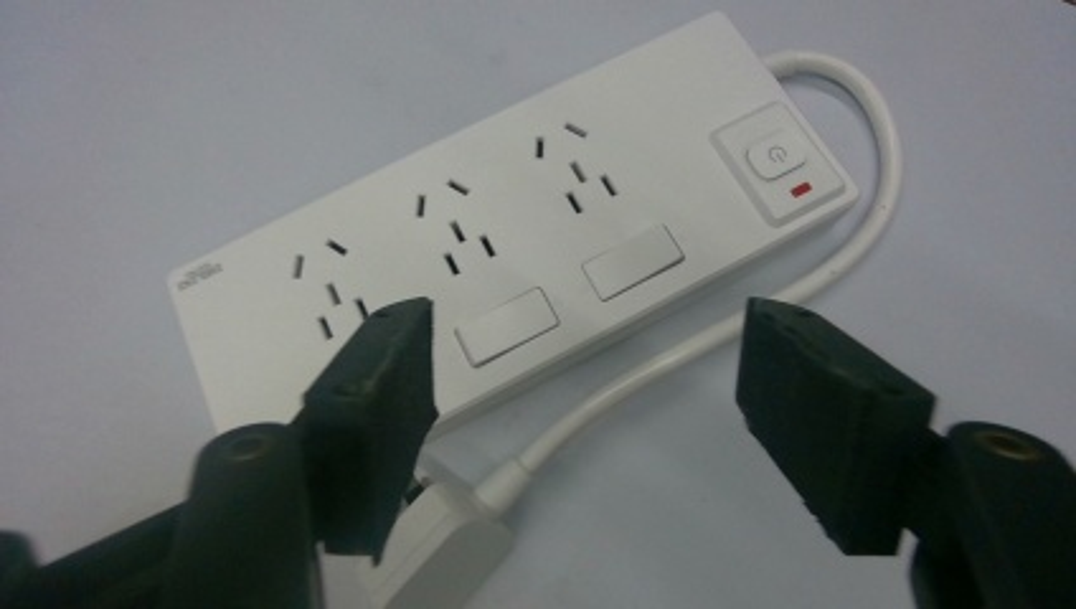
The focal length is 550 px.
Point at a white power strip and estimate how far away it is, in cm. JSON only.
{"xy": [508, 239], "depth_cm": 17.7}
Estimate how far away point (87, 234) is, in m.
0.217
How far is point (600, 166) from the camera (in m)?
0.182
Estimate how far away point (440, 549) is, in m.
0.143
